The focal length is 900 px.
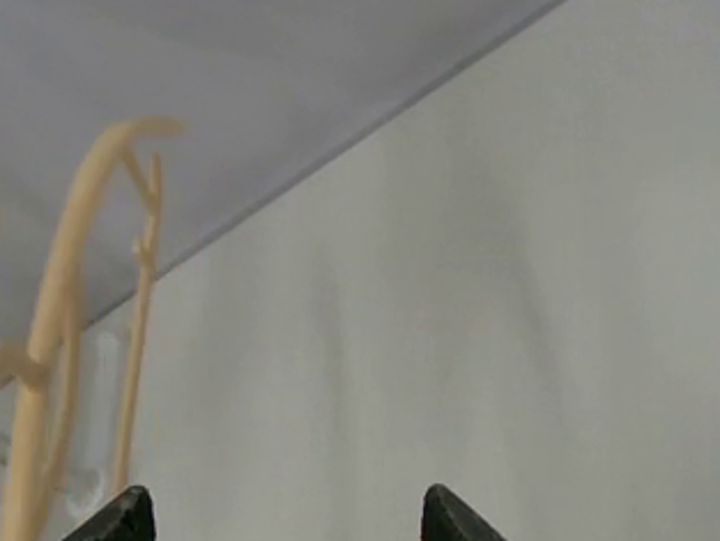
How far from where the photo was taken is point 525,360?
602 mm

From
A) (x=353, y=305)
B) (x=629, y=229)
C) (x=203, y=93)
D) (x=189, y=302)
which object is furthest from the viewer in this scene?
(x=189, y=302)

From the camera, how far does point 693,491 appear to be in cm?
48.6

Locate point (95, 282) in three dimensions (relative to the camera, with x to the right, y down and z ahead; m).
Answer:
(-0.290, 0.013, 0.980)

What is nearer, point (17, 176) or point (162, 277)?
point (17, 176)

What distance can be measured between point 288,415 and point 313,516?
0.329 feet

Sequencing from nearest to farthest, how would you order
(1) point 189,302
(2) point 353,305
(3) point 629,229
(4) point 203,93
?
1. (3) point 629,229
2. (2) point 353,305
3. (4) point 203,93
4. (1) point 189,302

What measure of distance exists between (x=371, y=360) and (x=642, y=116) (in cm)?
25.8

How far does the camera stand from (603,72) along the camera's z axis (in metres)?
0.699

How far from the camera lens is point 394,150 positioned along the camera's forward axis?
2.662 ft

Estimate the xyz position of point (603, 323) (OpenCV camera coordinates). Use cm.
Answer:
(15.4, 3.4, 58.0)

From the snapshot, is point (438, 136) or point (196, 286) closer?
point (438, 136)

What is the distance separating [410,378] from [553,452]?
0.137 meters

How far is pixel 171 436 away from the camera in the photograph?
80.2cm

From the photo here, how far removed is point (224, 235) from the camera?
3.015 ft

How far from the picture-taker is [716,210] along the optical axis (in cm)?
57.3

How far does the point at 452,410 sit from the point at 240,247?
345mm

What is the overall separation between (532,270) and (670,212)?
97mm

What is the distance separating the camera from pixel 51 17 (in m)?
0.762

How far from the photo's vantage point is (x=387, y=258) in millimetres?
742

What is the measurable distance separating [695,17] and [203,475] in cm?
51.2

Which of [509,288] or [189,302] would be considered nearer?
[509,288]

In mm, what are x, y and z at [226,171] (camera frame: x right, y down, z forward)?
(-132, -95, 896)
